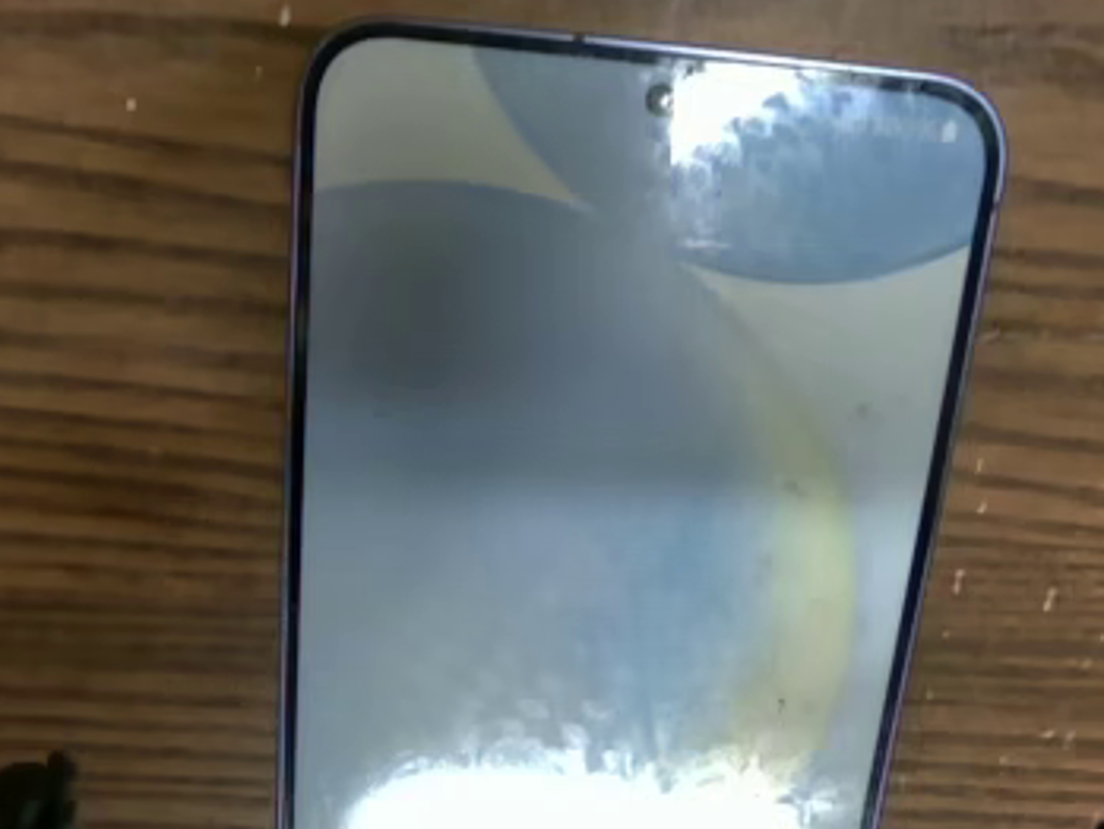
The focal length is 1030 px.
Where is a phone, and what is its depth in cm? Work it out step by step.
Position in the image: (643, 238)
Endpoints: (289, 523), (927, 544)
Apparent span = sqrt((927 - 289)**2 + (544 - 523)**2) = 638 px
True span ~ 8.0 cm
Distance from the camera = focal length * true span / apparent span = 1030 * 8.0 / 638 = 12.9 cm
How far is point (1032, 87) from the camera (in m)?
0.12
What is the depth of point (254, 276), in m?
0.12
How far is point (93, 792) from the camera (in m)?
0.13
